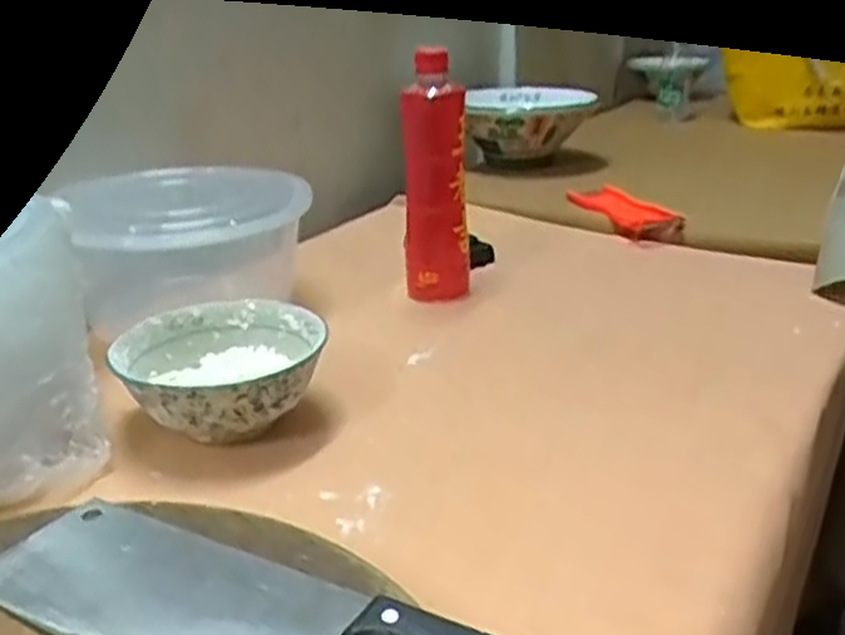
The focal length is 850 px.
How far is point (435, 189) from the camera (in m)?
0.772
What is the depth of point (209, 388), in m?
0.580
